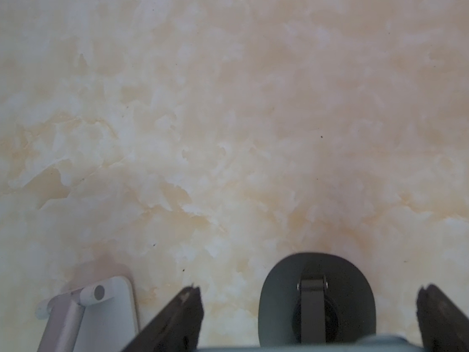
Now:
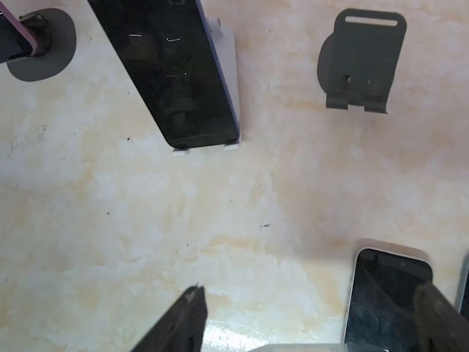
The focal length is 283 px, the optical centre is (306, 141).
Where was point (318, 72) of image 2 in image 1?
[261, 334]
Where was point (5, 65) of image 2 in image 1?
out of view
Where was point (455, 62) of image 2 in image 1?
[467, 290]
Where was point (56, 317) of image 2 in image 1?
out of view
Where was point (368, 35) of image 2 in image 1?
out of view
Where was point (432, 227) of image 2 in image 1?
out of view
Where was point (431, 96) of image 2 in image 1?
out of view
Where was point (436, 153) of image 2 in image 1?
out of view
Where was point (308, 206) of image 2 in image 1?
out of view
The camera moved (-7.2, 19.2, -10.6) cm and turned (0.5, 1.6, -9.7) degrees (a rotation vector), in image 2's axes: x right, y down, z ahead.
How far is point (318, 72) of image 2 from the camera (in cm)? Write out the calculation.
In image 1: (261, 334)
Lens distortion: small, but non-square pixels can throw off triangulation
Depth: about 30.4 cm
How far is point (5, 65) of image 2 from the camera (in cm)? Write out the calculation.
In image 1: out of view, so can't triangulate
Depth: about 32.2 cm
